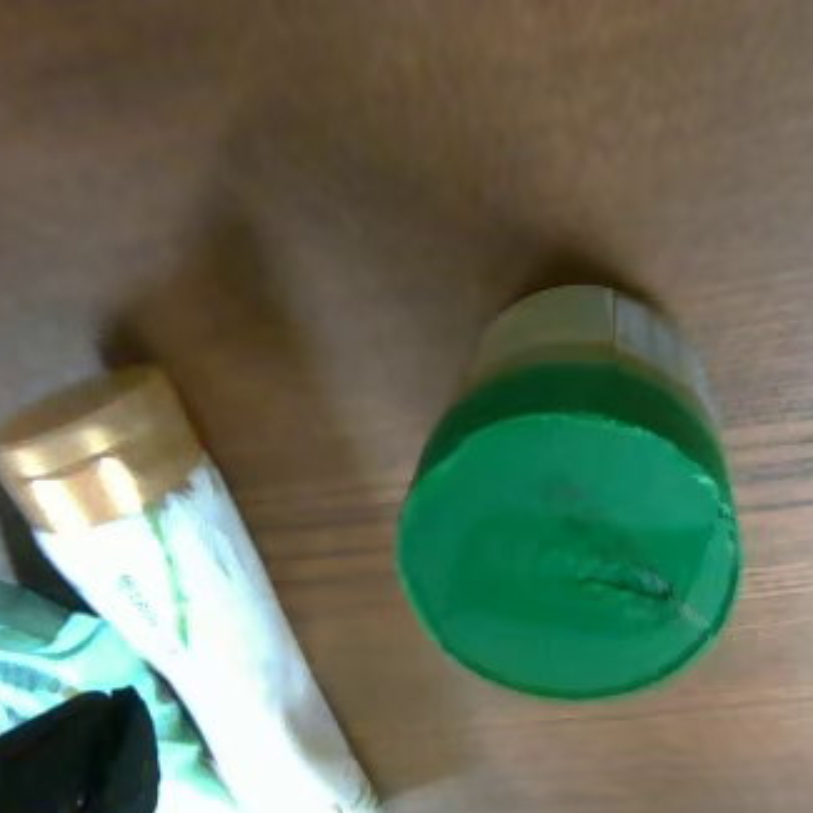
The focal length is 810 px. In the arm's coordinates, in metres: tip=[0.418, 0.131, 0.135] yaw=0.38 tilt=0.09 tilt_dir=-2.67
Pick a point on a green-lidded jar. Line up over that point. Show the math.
Green-lidded jar: at (571, 524)
Where the gripper would land: (559, 502)
Gap right in the picture ≈ 0.002 m
Gap up in the picture ≈ -0.005 m
Picture right, in the arm's axes = (cos(yaw), sin(yaw)) = (cos(0.38), sin(0.38)) = (0.929, 0.371)
Picture up, in the arm's axes = (-sin(yaw), cos(yaw)) = (-0.371, 0.929)
Move = gap right × picture right + gap up × picture up = 0.002 × (0.929, 0.371) + (-0.005) × (-0.371, 0.929) = (0.004, -0.004) m
Target = tip + move = (0.418, 0.131) + (0.004, -0.004) = (0.422, 0.127) m
Length of the move = √(0.004² + (-0.004)²) = 0.006 m
Already lined up (within 0.02 m)? 0.006 < 0.02, so yes
